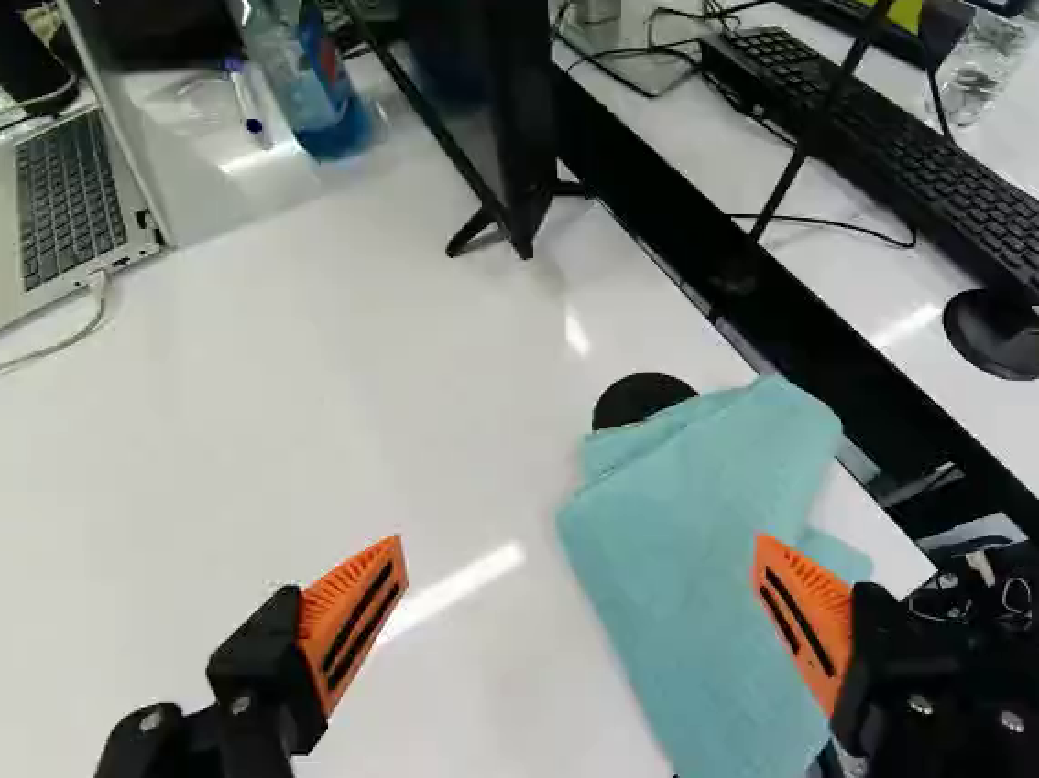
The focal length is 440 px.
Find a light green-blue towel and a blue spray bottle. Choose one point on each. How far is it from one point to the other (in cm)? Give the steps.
Light green-blue towel: pixel (691, 579), depth ~ 26.8 cm
Blue spray bottle: pixel (310, 79), depth ~ 39.8 cm
Gap across the image ~ 52.9 cm
Depth gap = 39.8 - 26.8 = 13.0 cm
Total distance = sqrt(gap across the image**2 + depth gap**2) = sqrt(52.9**2 + 13.0**2) = 54.5 cm
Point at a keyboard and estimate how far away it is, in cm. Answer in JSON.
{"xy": [887, 151], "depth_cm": 40.0}
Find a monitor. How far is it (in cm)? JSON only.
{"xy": [482, 105], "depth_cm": 26.3}
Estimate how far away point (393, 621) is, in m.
0.28
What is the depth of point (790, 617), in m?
0.15
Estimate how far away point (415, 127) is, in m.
0.48
